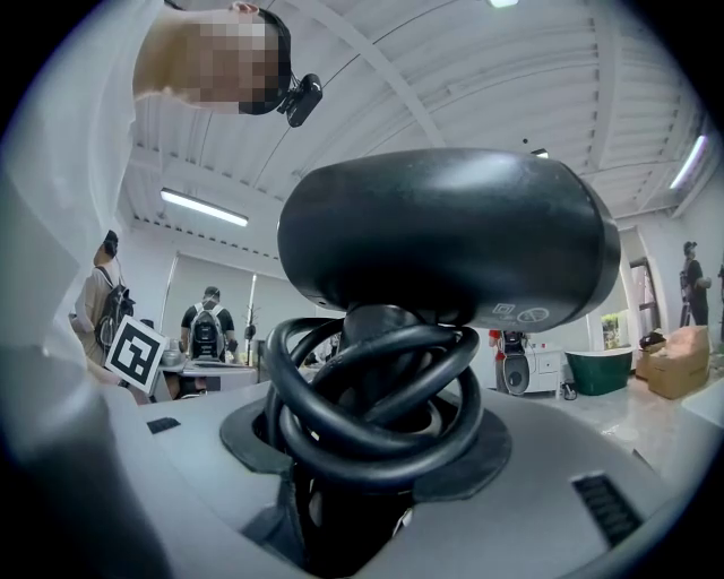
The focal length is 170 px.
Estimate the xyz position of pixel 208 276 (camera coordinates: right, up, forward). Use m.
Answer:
(-3.136, 0.316, 2.769)

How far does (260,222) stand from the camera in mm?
2330

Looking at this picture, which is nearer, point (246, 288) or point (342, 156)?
point (342, 156)

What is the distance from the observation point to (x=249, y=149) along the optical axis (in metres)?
1.194

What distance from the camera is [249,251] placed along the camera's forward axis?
10.460 ft

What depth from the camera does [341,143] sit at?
1.274 metres

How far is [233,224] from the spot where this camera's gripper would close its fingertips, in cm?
324.0

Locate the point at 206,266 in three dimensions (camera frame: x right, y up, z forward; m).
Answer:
(-3.192, 0.525, 2.742)

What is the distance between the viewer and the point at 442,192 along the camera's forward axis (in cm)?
6.2

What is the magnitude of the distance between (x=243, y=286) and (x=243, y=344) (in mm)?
1227

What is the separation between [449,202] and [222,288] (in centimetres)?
412.1

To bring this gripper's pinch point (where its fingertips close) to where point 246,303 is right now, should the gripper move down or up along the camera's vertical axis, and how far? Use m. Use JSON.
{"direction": "down", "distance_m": 0.197}

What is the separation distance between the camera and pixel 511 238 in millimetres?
56

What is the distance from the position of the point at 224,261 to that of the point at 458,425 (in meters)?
4.016

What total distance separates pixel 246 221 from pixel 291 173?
837 mm

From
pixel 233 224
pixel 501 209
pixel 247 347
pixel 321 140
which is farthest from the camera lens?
pixel 247 347

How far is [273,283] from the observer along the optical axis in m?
3.706

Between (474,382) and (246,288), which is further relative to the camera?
(246,288)

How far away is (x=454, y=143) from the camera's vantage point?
118.4cm

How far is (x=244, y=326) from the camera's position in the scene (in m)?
3.126

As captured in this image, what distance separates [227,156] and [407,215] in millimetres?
2263

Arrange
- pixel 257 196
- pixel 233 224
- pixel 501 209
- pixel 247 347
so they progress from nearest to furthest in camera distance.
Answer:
pixel 501 209 < pixel 257 196 < pixel 233 224 < pixel 247 347

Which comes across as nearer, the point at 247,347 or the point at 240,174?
the point at 240,174

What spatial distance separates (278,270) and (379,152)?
10.624ft

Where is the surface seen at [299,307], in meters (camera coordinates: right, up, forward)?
(-1.574, -0.374, 4.062)

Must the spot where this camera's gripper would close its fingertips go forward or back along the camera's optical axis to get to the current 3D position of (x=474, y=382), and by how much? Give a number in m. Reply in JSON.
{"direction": "back", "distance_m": 0.039}

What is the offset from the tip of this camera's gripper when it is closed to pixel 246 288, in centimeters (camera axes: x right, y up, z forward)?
(-252.5, 11.9, 317.4)
